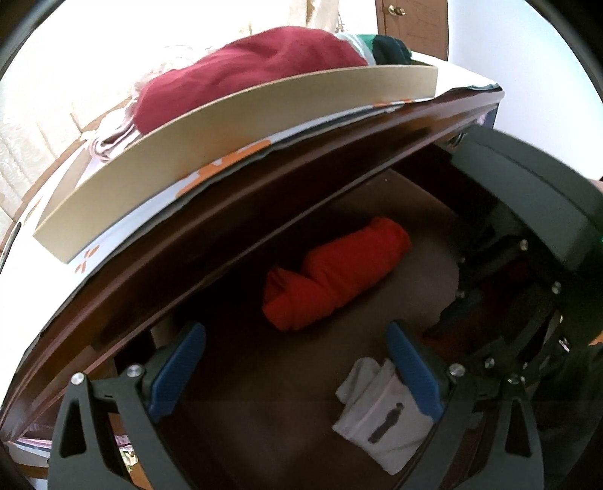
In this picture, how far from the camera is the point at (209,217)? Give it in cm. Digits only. 8.4
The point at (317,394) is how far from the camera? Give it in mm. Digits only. 150
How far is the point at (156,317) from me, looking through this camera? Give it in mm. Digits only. 110
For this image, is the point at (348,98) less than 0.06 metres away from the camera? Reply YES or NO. NO
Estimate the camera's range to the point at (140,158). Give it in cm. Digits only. 7.1
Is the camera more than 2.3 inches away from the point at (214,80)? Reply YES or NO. YES
